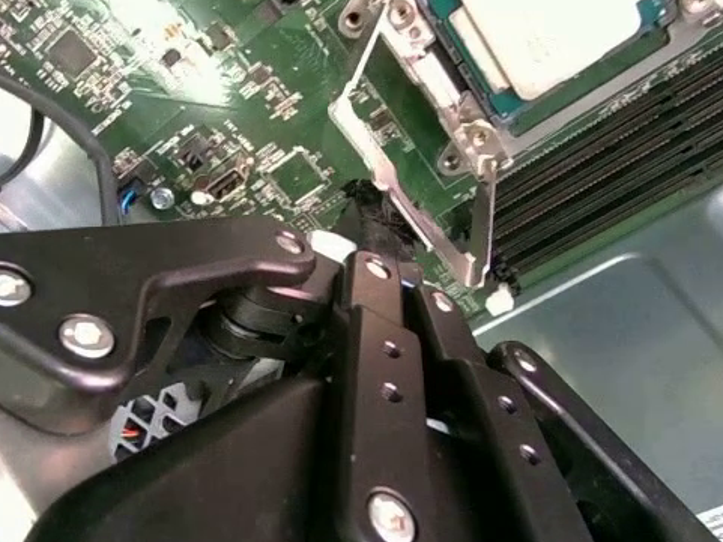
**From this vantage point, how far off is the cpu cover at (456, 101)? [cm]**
Around 18.6 cm

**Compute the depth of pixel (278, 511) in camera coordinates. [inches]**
Around 2.6 in

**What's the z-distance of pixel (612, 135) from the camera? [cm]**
Around 19.8 cm

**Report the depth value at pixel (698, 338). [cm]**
Around 18.0 cm

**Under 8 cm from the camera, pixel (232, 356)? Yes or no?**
No

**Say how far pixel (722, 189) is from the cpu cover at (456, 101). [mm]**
Around 102 mm

